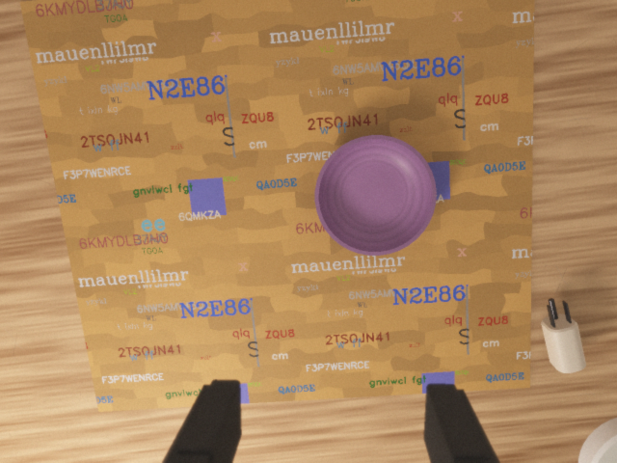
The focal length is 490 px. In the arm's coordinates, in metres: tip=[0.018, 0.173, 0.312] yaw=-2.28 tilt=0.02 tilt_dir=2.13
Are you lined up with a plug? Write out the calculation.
Plug: pixel (563, 340)
Where the gripper would land: (338, 228)
Error right in the picture ≈ 0.179 m
Error up in the picture ≈ -0.084 m
Picture right, in the arm's axes = (cos(yaw), sin(yaw)) = (cos(-2.28), sin(-2.28)) = (-0.651, -0.759)
Picture up, in the arm's axes = (-sin(yaw), cos(yaw)) = (0.759, -0.651)
Move = error right × picture right + error up × picture up = 0.179 × (-0.651, -0.759) + (-0.084) × (0.759, -0.651) = (-0.180, -0.081) m
Target = tip + move = (0.018, 0.173) + (-0.180, -0.081) = (-0.162, 0.092) m
Length of the move = √((-0.180)² + (-0.081)²) = 0.197 m
Lined up (within 0.02 m)? 0.197 ≥ 0.02, so no
